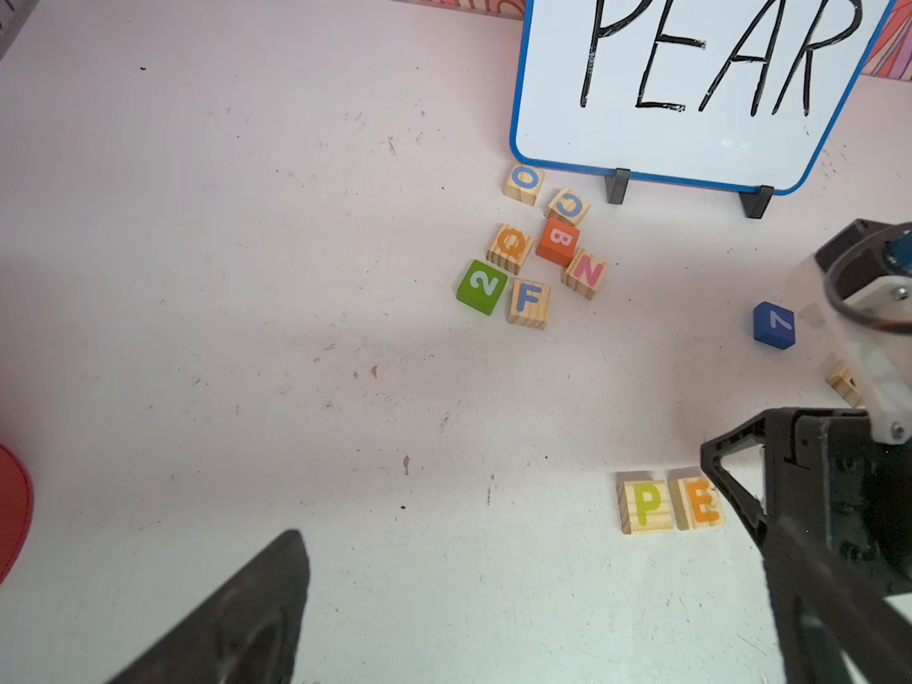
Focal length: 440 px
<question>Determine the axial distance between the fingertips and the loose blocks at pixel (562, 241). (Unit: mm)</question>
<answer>about 291 millimeters</answer>
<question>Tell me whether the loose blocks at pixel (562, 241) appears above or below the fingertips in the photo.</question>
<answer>above</answer>
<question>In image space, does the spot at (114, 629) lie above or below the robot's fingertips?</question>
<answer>below</answer>
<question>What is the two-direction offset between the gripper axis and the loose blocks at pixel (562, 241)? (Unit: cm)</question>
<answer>right by 3.6 centimeters; down by 3.3 centimeters</answer>
